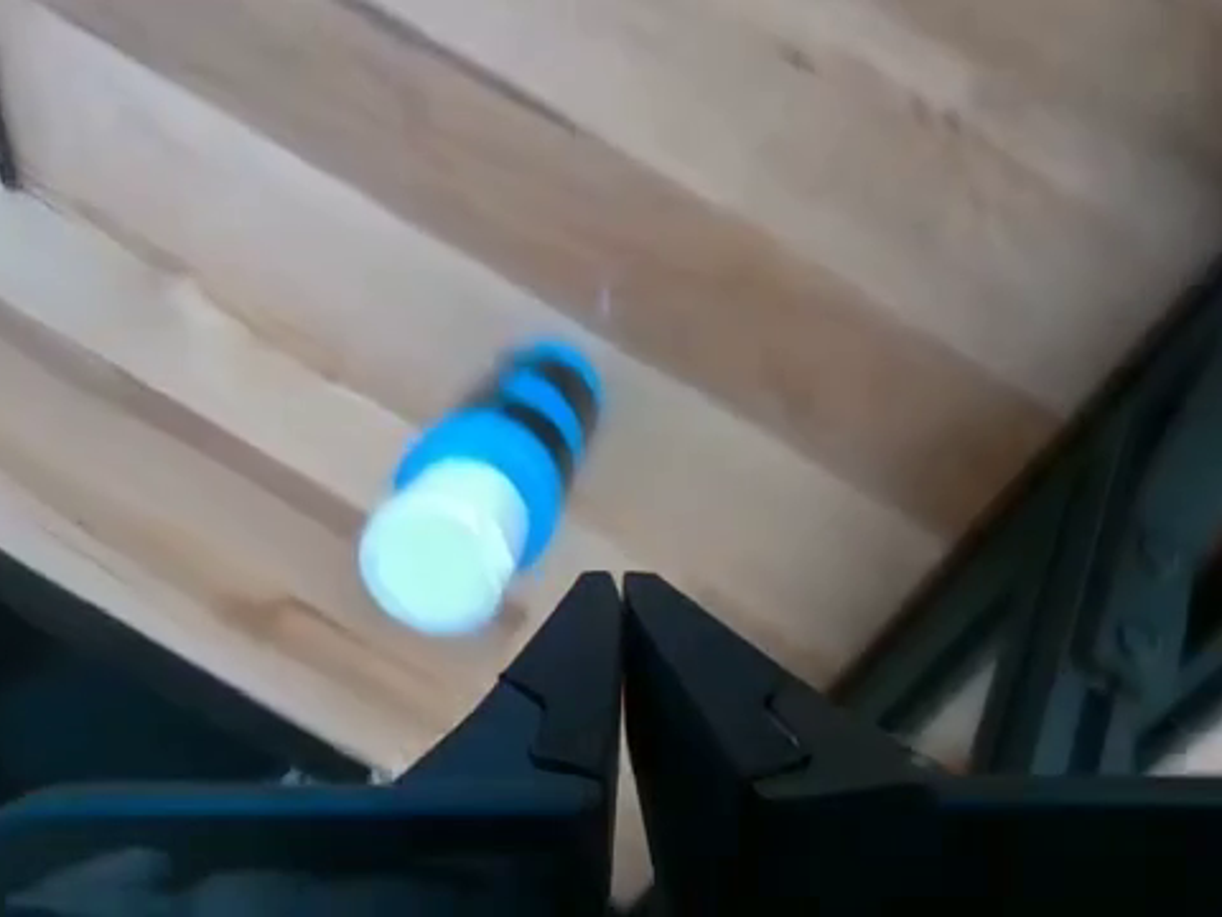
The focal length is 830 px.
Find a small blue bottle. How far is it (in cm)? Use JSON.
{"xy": [464, 526], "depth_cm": 14.1}
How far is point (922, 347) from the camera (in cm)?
20.7
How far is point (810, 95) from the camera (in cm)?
19.1
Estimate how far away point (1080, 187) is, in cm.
18.6
